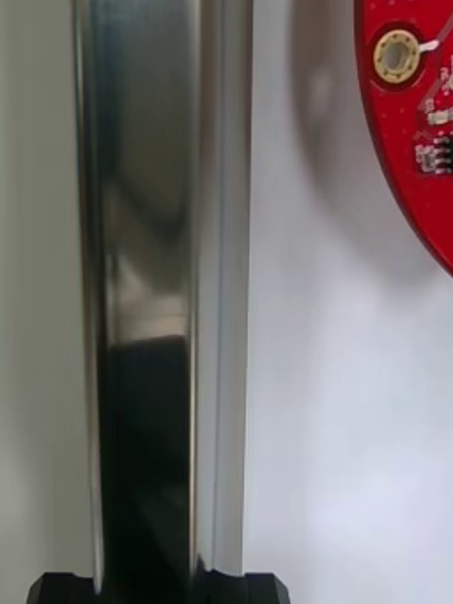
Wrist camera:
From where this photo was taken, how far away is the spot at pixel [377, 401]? Its depth is about 12.0 cm.
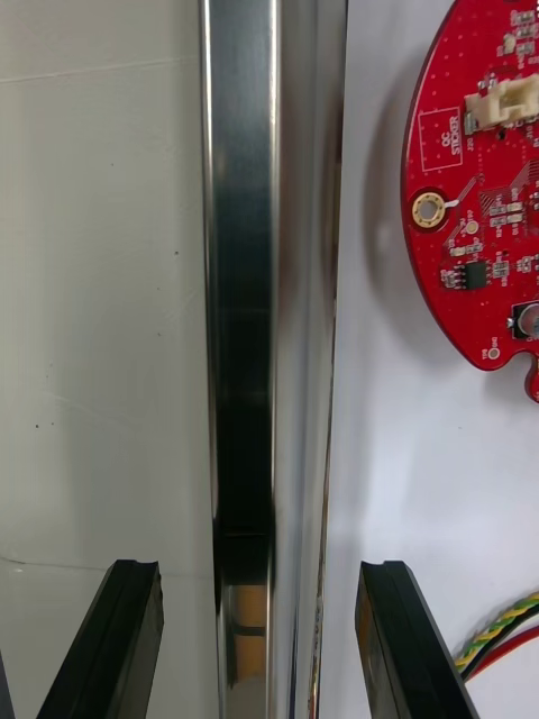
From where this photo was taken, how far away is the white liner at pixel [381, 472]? Its depth is about 11.0 cm.
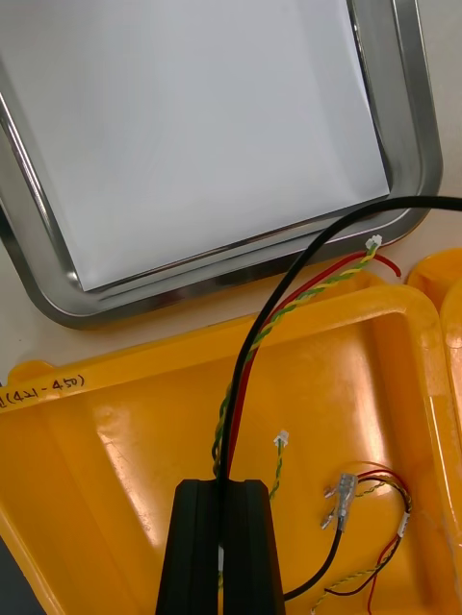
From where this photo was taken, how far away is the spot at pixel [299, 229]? Its depth is about 24.1 cm.
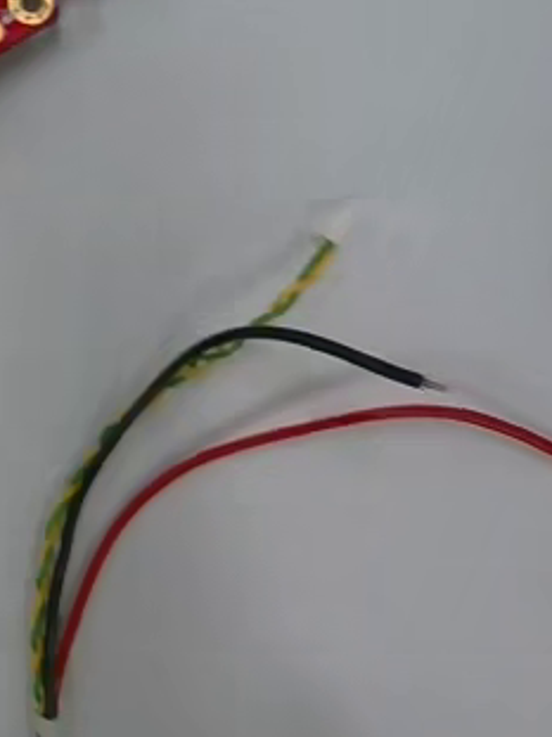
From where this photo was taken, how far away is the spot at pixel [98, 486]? Its depth is about 15.1 cm.
